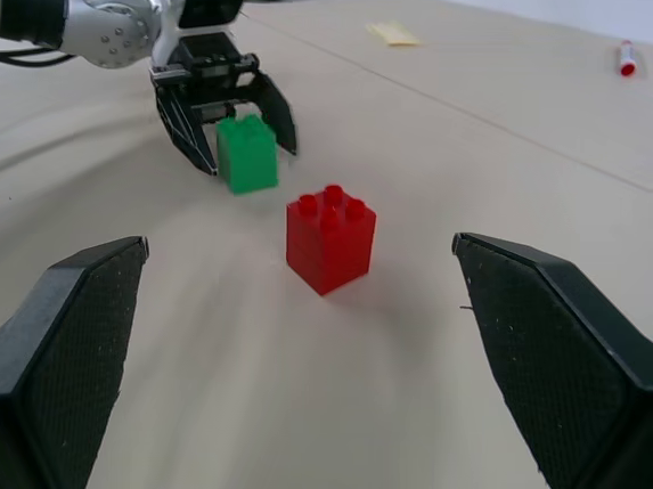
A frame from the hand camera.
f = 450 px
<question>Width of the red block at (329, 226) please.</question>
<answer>For the red block at (329, 226), the width is 4.1 cm.</answer>
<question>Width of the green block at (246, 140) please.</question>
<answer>For the green block at (246, 140), the width is 3.8 cm.</answer>
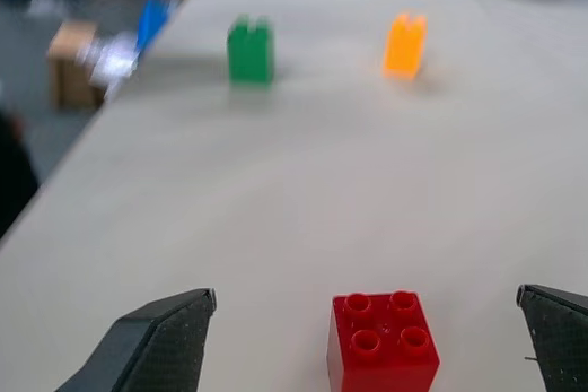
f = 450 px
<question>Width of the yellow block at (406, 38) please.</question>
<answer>For the yellow block at (406, 38), the width is 3.1 cm.</answer>
